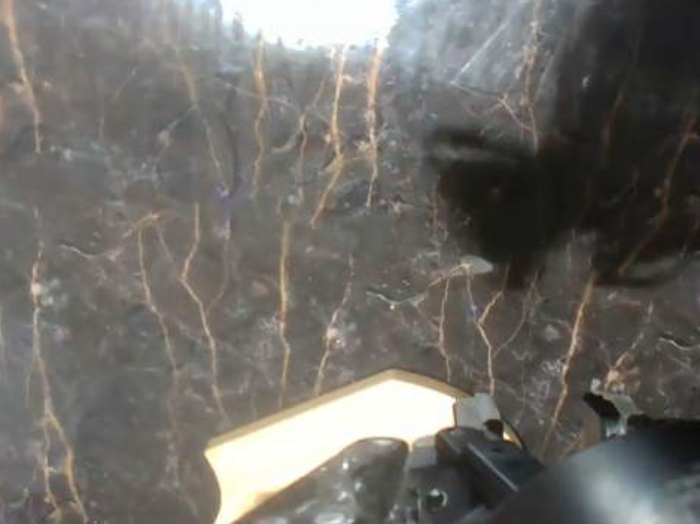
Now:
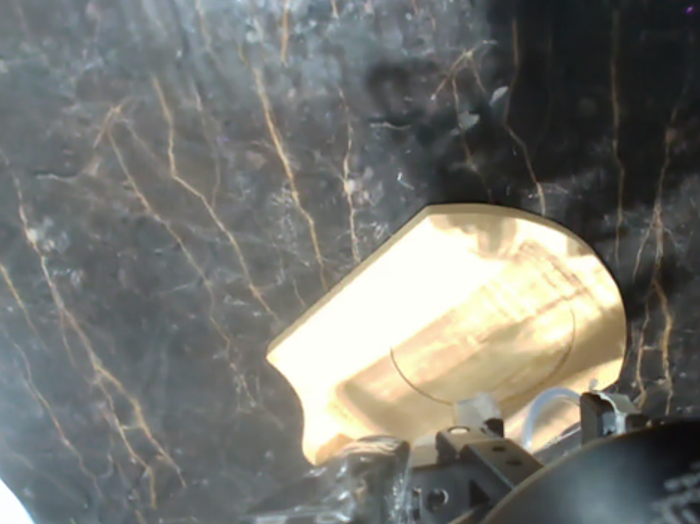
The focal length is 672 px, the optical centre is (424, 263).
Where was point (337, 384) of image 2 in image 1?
[260, 491]
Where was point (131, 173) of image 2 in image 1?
[146, 268]
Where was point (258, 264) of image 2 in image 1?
[227, 371]
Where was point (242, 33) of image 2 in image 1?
[285, 194]
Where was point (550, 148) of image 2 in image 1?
[511, 355]
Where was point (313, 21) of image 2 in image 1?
[347, 204]
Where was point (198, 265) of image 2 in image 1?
[174, 356]
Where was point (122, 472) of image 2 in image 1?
[32, 507]
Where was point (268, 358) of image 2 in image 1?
[207, 452]
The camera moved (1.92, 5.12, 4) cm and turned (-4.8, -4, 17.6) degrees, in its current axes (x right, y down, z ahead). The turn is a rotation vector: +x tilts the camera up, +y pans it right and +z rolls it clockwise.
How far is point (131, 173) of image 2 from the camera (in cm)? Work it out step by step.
Same point in image 1: (146, 268)
Lens distortion: small
With the camera's turn undone = (146, 268) rotated by (4.8, 4, -17.6) degrees = (205, 288)
Shift in y = 288 - 173 = 115 px
Pixels from centre = 288 - 263 = 25 px
Depth = (focal length · move down - pixels from centre · move ahead) / shift = (672 · 5.12 - 25 · 4) / 115 = (3440.64 - 100) / 115 = 3340.64 / 115 = 29.0 cm
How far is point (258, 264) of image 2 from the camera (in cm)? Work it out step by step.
Same point in image 1: (227, 371)
Lens distortion: small
With the camera's turn undone = (227, 371) rotated by (4.8, 4, -17.6) degrees = (310, 359)
Shift in y = 359 - 264 = 95 px
Pixels from centre = 359 - 263 = 96 px
Depth = (focal length · move down - pixels from centre · move ahead) / shift = (672 · 5.12 - 96 · 4) / 95 = (3440.64 - 384) / 95 = 3056.64 / 95 = 32.2 cm
